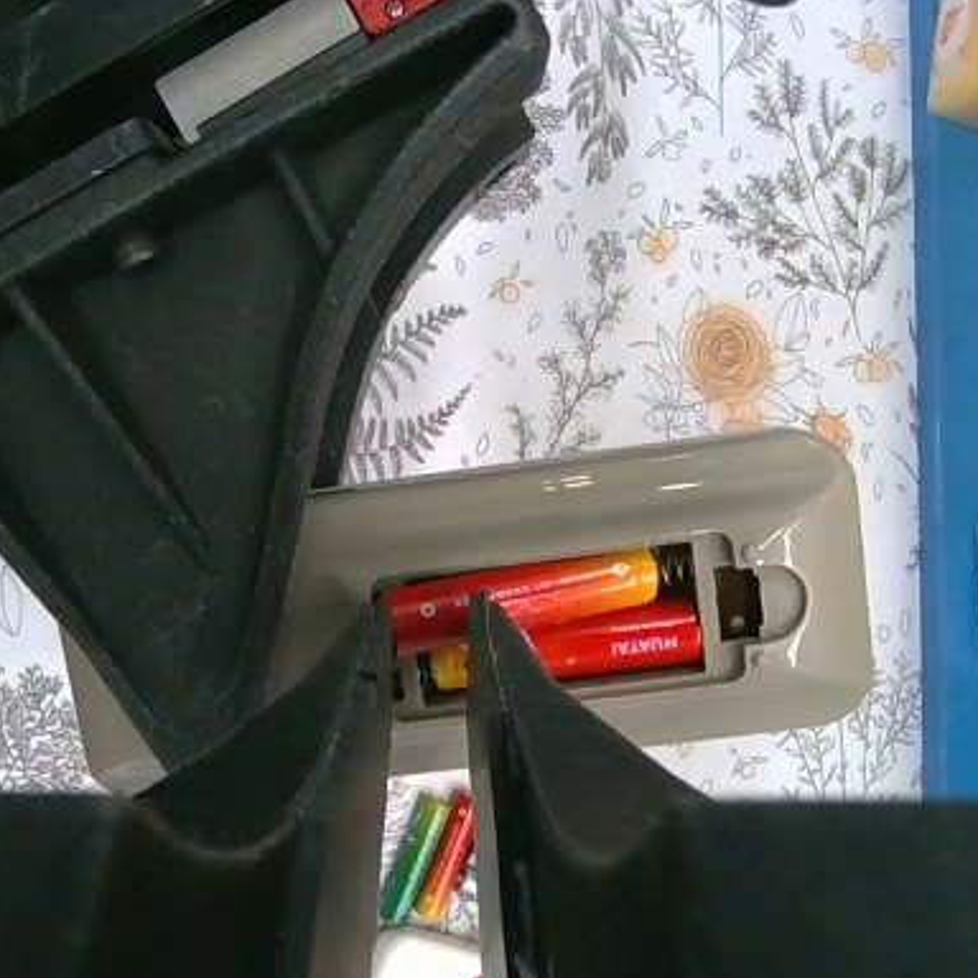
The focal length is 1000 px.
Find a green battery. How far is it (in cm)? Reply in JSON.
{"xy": [429, 816], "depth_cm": 34.2}
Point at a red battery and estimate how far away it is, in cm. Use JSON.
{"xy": [660, 635], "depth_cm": 15.6}
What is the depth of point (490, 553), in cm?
15.6
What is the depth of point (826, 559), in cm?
15.6
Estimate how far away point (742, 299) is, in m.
0.402
